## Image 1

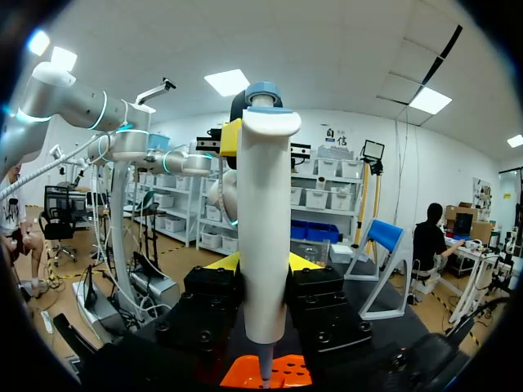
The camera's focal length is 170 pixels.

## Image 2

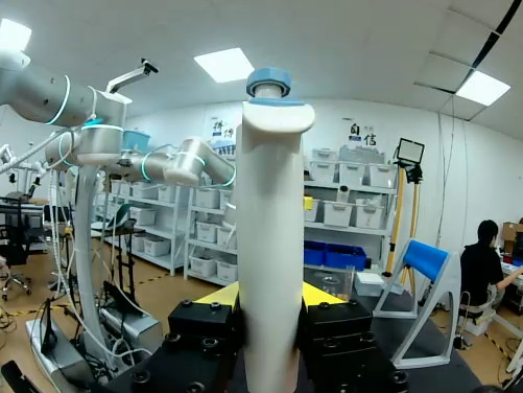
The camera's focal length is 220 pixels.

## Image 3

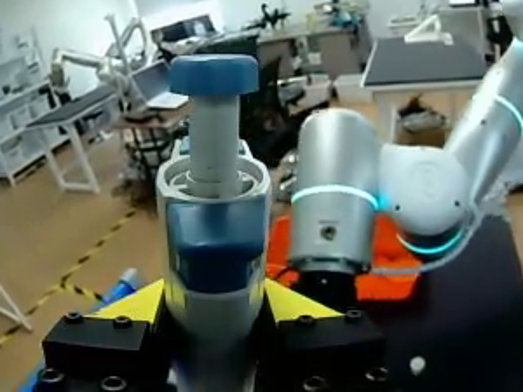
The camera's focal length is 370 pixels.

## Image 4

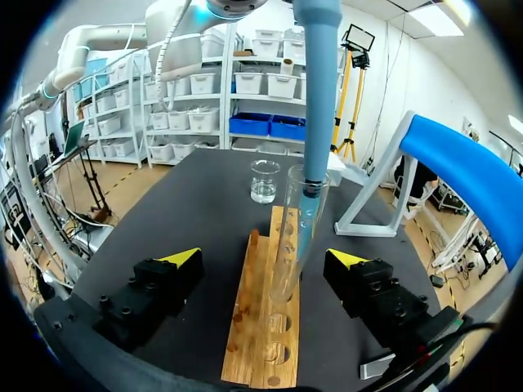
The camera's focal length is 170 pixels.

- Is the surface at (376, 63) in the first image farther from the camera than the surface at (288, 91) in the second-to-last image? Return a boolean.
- false
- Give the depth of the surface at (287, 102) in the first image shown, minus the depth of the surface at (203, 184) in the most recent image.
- 221cm
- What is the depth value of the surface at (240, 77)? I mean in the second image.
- 245cm
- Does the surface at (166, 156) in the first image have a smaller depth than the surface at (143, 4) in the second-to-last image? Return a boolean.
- true
